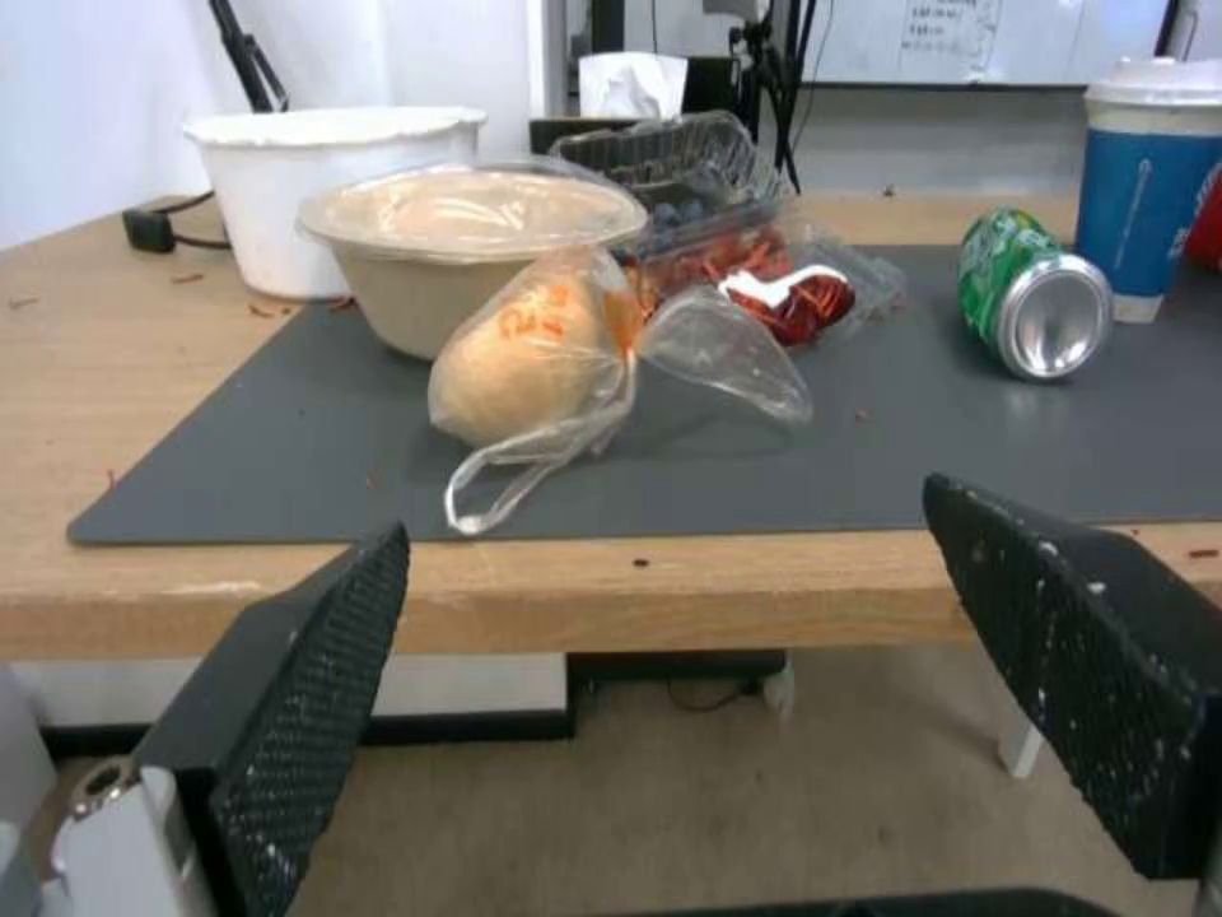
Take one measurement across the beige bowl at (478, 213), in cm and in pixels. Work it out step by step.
Real span ≈ 15.4 cm
Edges: (352, 290), (561, 163)
Span in the image = √((561 − 352)² + (290 − 163)²) = 245 px
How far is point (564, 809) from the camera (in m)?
1.069
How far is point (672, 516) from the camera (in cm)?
26.0
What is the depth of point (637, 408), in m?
0.336
